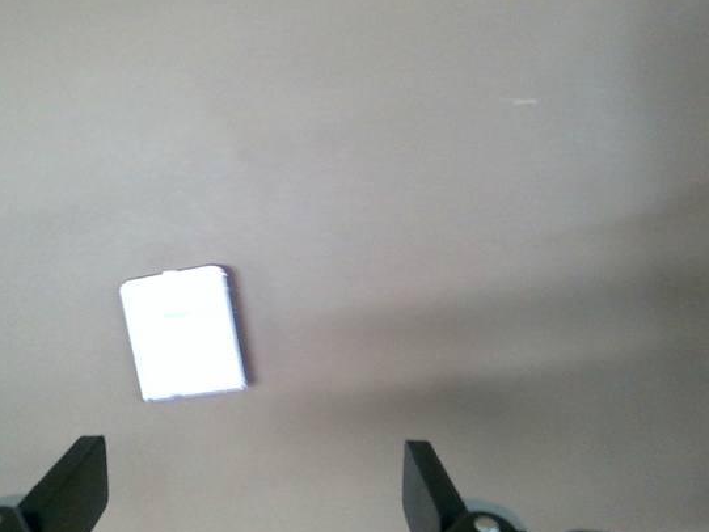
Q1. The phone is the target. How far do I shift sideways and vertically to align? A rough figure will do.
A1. Left 7 centimeters, up 1 centimeter.

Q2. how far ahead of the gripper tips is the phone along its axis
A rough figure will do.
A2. 20 centimeters.

